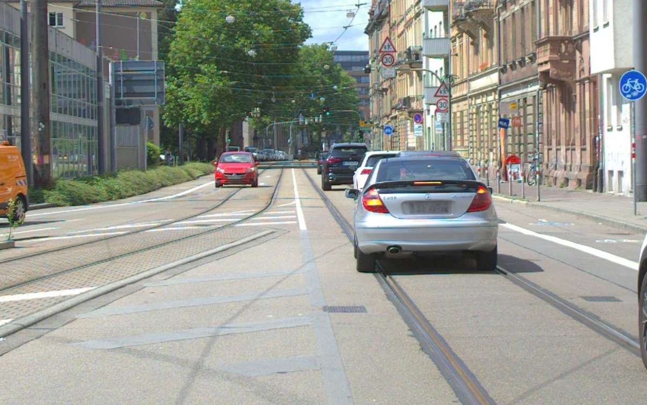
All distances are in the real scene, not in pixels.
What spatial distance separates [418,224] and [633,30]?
93.4ft

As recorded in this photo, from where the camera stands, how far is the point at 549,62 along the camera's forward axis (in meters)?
69.2

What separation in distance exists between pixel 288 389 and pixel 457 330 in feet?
12.8

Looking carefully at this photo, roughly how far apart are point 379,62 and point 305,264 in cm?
5694

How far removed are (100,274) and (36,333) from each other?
22.3 ft

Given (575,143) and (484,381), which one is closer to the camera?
(484,381)

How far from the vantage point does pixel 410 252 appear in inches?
836

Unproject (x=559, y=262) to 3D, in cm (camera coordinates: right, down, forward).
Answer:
(299, 75, 2322)

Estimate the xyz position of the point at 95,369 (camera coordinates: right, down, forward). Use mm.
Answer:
(-1526, 1110, 12227)

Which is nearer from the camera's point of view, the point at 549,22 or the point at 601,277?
the point at 601,277

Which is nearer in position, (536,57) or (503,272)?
(503,272)

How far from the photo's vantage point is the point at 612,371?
40.0 ft

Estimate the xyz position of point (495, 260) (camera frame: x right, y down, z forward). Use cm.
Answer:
(201, 67, 2143)

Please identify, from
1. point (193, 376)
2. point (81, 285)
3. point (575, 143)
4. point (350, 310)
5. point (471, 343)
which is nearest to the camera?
point (193, 376)

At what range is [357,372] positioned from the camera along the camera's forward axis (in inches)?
477

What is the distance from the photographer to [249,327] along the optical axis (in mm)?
15095

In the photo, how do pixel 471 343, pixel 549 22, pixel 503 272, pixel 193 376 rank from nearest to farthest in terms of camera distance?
pixel 193 376 → pixel 471 343 → pixel 503 272 → pixel 549 22

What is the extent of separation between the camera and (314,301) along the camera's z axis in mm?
17712

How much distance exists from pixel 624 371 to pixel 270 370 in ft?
7.76

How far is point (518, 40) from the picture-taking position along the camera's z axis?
78.6 metres

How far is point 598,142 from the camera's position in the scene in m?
58.2

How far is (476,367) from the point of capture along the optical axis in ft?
40.9

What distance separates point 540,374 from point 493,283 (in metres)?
7.61
